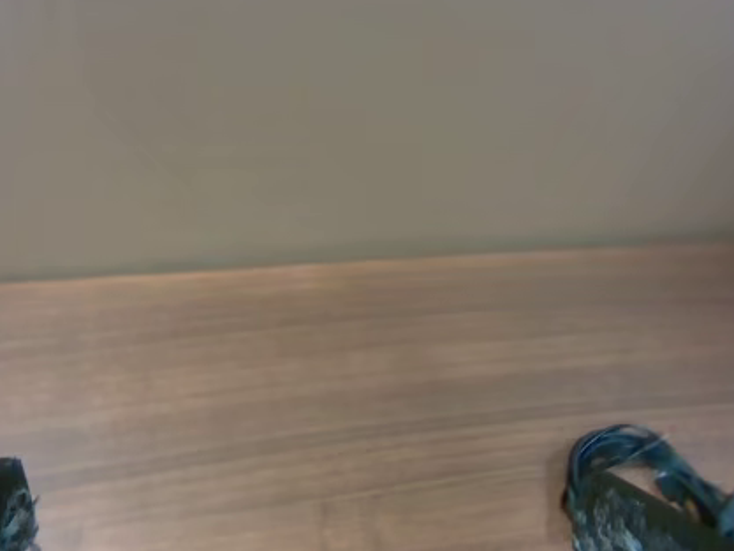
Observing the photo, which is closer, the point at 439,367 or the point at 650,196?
the point at 439,367

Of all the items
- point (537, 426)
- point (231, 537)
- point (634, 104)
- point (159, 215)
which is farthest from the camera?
point (634, 104)

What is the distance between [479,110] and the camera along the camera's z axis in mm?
574

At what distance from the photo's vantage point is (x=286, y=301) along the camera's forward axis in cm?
57.1

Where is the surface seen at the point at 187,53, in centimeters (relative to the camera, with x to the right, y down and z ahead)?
(-15.4, -19.0, 47.9)

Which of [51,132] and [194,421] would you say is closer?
[194,421]

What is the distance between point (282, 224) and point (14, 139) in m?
0.264

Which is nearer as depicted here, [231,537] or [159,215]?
[231,537]

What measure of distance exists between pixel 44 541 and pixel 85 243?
30.6 cm

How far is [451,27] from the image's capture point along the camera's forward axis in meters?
0.518

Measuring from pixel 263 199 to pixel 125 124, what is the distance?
5.88 inches

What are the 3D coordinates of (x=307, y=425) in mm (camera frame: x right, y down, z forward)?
(-49, 120, 453)

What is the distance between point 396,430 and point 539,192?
331 millimetres

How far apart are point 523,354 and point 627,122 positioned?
0.273 m

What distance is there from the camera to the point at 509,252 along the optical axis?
697 millimetres

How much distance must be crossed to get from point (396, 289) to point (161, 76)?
305mm

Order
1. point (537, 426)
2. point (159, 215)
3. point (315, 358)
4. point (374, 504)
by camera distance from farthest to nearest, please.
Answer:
point (159, 215), point (315, 358), point (537, 426), point (374, 504)

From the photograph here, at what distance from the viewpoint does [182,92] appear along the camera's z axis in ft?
1.630

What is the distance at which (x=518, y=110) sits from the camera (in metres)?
0.583

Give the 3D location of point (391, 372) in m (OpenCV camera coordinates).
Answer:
(0.021, 0.086, 0.507)

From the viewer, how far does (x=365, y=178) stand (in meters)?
0.592

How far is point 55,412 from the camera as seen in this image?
43.7 centimetres

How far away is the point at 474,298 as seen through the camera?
602 millimetres
